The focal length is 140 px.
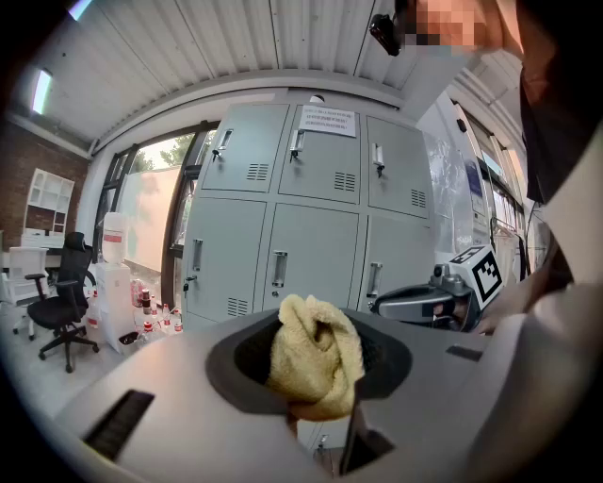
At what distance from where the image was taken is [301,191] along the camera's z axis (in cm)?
43.4

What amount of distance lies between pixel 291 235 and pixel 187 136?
218.0 centimetres

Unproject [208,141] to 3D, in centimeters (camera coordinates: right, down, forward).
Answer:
(-110.7, -114.5, 129.0)

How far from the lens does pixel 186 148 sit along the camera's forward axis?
129.2 centimetres

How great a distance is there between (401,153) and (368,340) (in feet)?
2.163

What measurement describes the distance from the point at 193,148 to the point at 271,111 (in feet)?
4.966

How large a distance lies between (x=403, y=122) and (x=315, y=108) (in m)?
0.422

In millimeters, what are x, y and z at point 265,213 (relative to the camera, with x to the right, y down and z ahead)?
(-118, -81, 428)

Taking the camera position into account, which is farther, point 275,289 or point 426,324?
point 275,289

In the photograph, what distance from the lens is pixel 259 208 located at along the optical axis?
1.408ft

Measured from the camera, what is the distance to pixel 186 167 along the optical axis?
1.208 m

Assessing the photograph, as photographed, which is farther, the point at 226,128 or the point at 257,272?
the point at 226,128

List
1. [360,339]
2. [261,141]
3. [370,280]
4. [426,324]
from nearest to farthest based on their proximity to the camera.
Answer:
1. [360,339]
2. [426,324]
3. [370,280]
4. [261,141]

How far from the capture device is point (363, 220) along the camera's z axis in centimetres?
42.5

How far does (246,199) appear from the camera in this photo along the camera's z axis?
0.432 metres

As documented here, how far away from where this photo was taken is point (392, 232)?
1.373 feet

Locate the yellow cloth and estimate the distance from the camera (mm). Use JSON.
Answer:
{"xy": [316, 357], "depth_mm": 77}

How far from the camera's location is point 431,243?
0.414m
